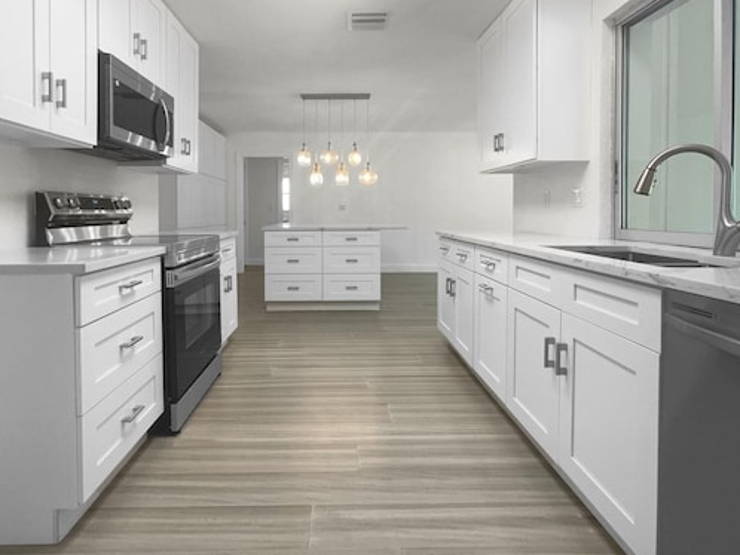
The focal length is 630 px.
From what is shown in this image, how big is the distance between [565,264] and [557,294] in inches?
5.2

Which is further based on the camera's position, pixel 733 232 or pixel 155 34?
pixel 155 34

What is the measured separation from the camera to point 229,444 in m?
2.64

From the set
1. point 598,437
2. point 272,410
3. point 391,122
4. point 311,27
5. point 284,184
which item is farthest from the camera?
point 284,184

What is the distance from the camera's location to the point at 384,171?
33.0 feet

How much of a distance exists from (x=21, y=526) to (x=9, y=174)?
4.50 feet

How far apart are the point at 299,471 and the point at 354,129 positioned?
306 inches

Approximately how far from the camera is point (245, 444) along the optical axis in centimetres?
264

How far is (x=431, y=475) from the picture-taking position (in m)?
2.34

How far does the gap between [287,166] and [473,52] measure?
18.3ft

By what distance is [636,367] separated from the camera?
1.60 meters

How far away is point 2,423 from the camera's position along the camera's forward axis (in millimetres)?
1772

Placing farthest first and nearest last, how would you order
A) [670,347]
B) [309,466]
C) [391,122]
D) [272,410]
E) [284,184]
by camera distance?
[284,184] → [391,122] → [272,410] → [309,466] → [670,347]

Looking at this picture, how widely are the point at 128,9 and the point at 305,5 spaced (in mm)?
1153

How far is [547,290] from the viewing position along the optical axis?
229 cm

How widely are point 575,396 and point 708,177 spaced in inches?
53.3

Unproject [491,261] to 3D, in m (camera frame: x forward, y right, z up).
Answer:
(3.16, 0.60, 0.08)

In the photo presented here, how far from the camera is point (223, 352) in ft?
14.4

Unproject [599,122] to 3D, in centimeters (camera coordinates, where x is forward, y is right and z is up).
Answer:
(345, 124, 84)

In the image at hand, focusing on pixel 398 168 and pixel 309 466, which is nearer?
pixel 309 466

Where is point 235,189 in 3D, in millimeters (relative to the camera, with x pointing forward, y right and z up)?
(9827, -2137, 1403)

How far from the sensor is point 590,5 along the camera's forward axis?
3.51 metres

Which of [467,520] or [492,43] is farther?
[492,43]
